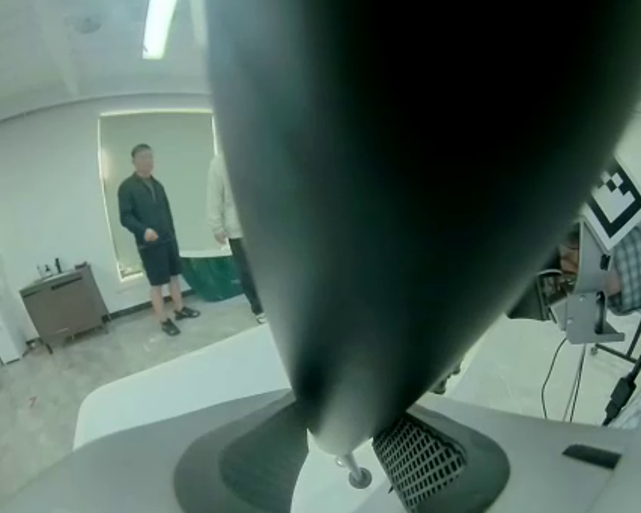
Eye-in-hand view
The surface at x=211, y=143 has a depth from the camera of 310.1 cm.
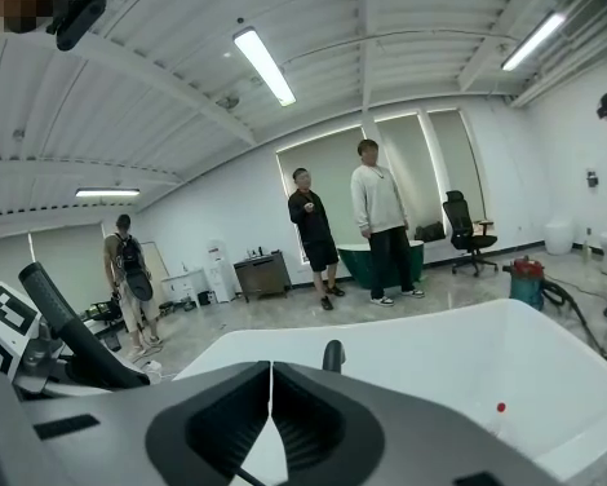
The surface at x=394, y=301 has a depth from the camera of 224.6 cm.
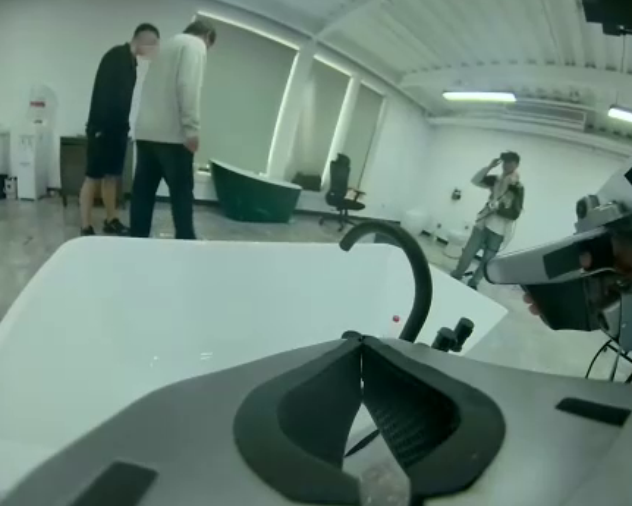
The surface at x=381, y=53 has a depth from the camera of 258.3 cm.
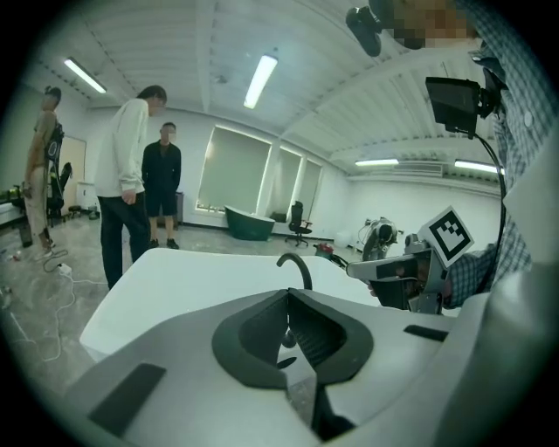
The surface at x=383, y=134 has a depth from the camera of 202.8 cm.
